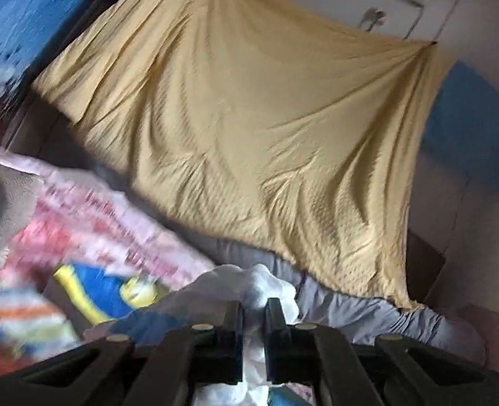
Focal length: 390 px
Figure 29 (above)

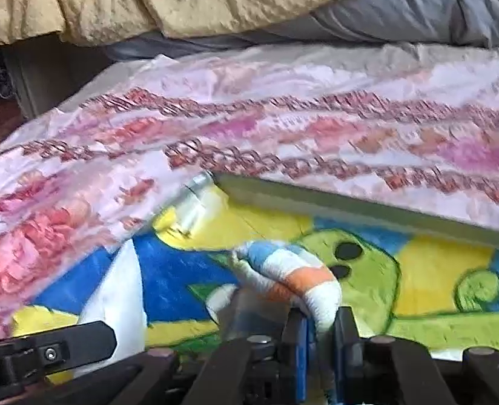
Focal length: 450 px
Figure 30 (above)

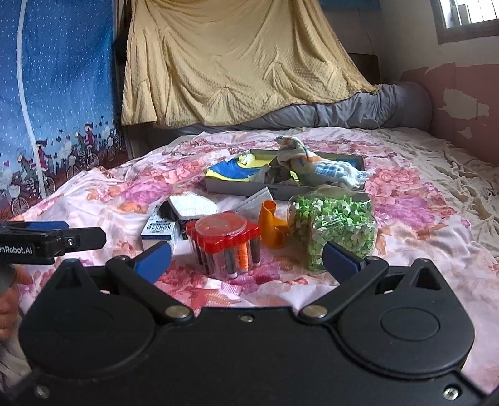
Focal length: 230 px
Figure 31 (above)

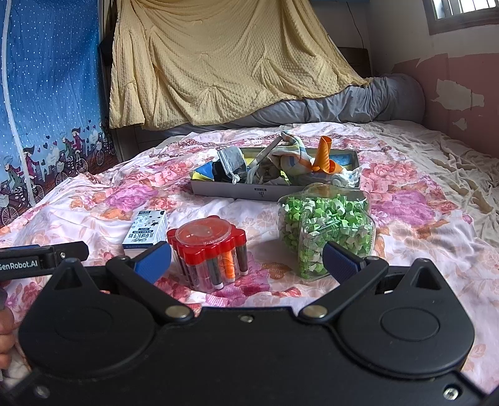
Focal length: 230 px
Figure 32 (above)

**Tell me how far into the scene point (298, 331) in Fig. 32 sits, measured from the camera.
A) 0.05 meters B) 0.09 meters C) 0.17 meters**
A

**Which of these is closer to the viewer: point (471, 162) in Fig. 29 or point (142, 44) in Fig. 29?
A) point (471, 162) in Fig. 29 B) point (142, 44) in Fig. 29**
B

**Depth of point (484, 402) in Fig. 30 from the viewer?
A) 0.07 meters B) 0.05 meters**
A

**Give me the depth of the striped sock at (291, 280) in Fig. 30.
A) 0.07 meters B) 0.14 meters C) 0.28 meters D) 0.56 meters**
B

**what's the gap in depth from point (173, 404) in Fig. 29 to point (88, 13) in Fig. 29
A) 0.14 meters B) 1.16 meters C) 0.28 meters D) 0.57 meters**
B

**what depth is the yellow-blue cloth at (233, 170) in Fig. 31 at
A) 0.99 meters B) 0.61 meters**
B

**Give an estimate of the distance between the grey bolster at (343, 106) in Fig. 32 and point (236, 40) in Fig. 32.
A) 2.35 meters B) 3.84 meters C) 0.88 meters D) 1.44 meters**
C

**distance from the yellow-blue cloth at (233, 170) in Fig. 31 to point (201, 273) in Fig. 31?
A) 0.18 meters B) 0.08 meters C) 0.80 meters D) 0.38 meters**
D

